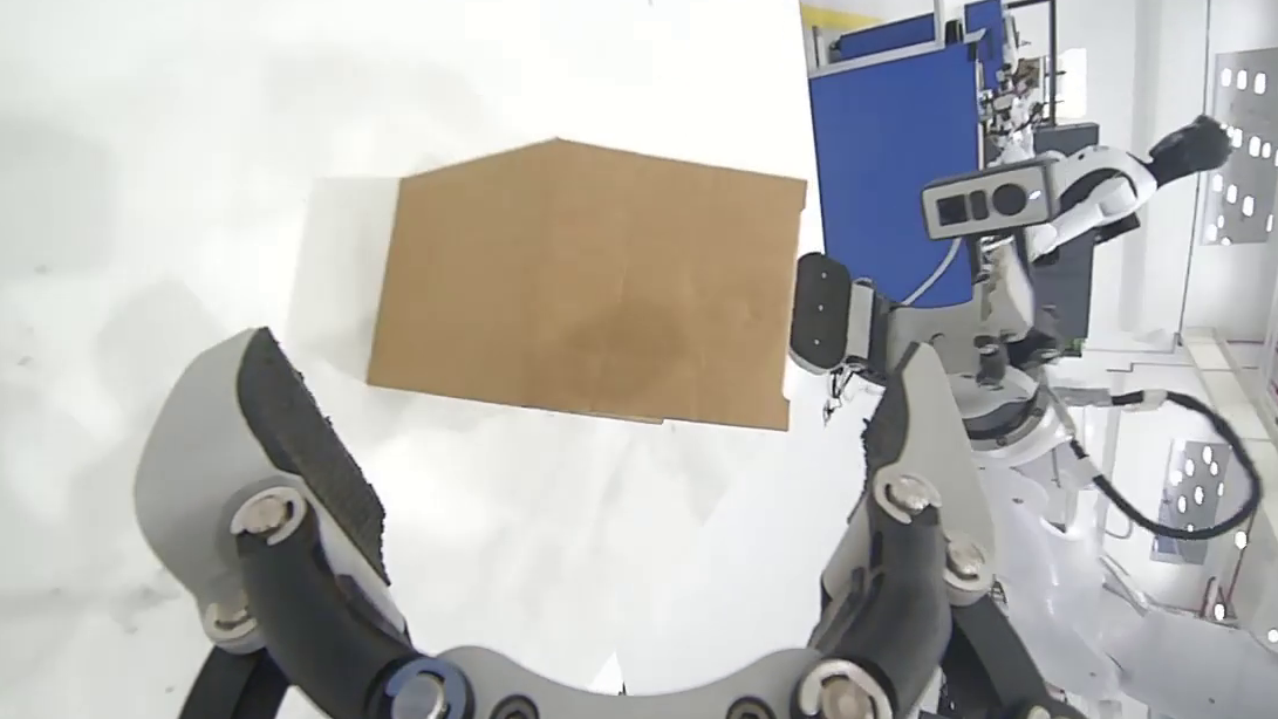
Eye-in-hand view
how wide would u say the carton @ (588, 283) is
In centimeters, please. roughly 7.7 centimeters
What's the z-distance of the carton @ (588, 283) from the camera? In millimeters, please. Close to 164 millimeters.
